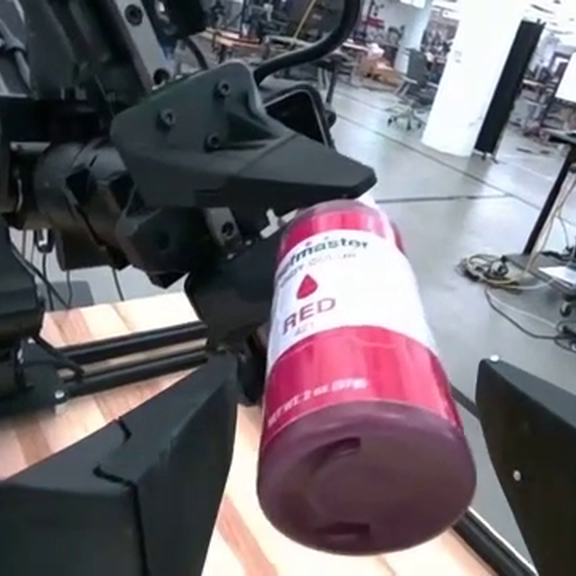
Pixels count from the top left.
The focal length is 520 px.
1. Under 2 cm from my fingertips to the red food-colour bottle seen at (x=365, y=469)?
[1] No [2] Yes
1
